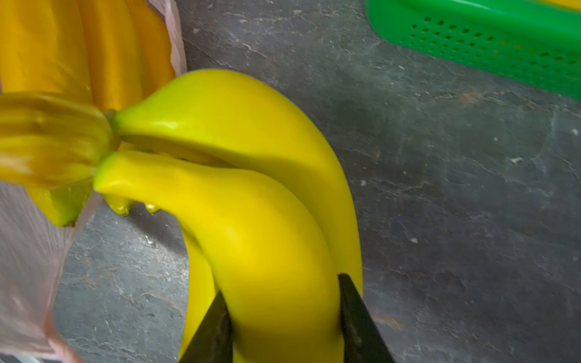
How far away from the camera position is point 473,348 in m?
0.196

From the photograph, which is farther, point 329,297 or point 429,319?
point 429,319

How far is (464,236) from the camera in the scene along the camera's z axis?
19.9cm

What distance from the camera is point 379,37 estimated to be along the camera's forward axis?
0.207 metres

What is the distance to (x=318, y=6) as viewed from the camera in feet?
0.689

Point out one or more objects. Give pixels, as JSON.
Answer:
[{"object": "green perforated plastic basket", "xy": [496, 37]}]

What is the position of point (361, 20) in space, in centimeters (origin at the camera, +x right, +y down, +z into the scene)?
(5.9, -12.6, 20.9)

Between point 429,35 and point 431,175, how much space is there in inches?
3.70

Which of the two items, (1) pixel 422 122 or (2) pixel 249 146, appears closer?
(2) pixel 249 146

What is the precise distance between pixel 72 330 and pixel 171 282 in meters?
0.088

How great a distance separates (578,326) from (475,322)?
0.218 ft

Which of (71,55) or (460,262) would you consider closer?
(71,55)

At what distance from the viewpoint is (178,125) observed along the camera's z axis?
3.20 inches

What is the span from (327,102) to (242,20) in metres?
0.100

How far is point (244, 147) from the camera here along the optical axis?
8.3 centimetres

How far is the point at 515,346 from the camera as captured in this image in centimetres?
19.5

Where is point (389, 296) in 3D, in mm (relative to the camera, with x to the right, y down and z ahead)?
(72, 77, 200)

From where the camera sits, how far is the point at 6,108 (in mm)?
64
